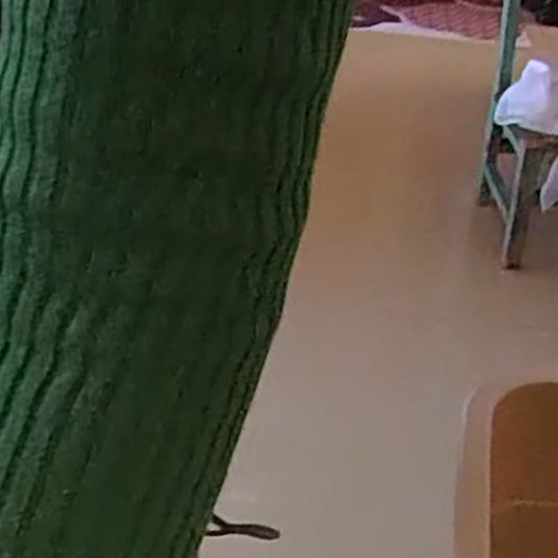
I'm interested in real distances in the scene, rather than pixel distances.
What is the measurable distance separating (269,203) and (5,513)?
0.363 ft

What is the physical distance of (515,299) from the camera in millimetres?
1757

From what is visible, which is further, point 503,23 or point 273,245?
point 503,23

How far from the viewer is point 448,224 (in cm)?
197.9

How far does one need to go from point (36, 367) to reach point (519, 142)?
4.467 ft

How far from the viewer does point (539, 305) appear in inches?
66.62

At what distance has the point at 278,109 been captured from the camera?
25.4 centimetres

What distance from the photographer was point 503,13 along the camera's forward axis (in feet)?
5.203

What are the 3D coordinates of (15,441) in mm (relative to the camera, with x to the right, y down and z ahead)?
(-69, 43, 242)

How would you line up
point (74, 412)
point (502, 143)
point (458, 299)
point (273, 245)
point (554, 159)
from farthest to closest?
point (458, 299), point (502, 143), point (554, 159), point (273, 245), point (74, 412)

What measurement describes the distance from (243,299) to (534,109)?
132.5 cm

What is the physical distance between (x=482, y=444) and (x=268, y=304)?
37.2cm

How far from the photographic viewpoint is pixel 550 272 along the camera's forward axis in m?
1.711

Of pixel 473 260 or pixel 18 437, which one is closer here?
pixel 18 437

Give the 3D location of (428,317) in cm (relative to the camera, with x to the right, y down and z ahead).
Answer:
(33.1, 8.5, 193.9)

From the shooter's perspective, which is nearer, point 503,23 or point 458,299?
point 503,23

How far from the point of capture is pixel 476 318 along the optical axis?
6.004ft

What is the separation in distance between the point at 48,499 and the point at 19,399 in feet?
0.090

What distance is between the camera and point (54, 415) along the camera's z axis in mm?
239

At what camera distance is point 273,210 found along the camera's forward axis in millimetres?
261

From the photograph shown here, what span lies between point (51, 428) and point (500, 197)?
1.456m

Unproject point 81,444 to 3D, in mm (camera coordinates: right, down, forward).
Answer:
(-51, 44, 239)

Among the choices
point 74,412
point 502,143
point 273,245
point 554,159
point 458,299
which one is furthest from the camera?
point 458,299
